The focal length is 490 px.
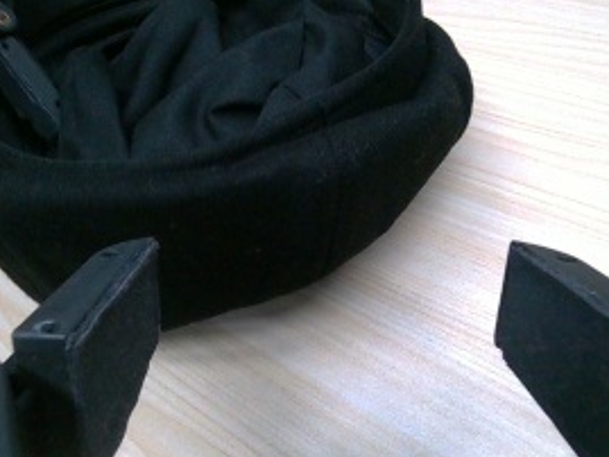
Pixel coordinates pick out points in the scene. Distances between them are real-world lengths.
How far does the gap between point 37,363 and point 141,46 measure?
0.189 m

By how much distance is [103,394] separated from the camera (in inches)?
2.65

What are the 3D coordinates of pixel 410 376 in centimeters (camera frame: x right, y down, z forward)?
(3.4, 4.7, 15.9)

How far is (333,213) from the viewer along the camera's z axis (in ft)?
0.474

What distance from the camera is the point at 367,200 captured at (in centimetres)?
15.1

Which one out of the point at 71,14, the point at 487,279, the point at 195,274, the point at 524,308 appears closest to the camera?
the point at 524,308

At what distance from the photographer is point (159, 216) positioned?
0.131 metres

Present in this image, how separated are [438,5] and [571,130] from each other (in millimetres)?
140

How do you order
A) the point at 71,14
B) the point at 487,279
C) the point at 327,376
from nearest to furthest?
the point at 327,376, the point at 487,279, the point at 71,14

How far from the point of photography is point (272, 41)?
19.0 centimetres

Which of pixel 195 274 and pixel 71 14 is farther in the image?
pixel 71 14

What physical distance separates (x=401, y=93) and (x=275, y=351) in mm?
95

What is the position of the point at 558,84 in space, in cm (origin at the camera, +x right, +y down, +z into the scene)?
(13.2, -7.5, 26.2)

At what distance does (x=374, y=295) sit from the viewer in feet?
0.590

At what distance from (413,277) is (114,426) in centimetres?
13.2

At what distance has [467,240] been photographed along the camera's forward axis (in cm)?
19.5

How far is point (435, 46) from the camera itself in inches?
7.40

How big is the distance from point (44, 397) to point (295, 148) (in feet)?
0.306

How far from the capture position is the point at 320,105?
14.3cm

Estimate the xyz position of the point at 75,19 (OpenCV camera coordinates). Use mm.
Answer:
(-107, -99, 225)

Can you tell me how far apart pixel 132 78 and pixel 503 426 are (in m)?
0.193

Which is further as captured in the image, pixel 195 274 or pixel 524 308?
pixel 195 274

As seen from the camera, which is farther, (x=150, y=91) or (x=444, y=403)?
(x=150, y=91)
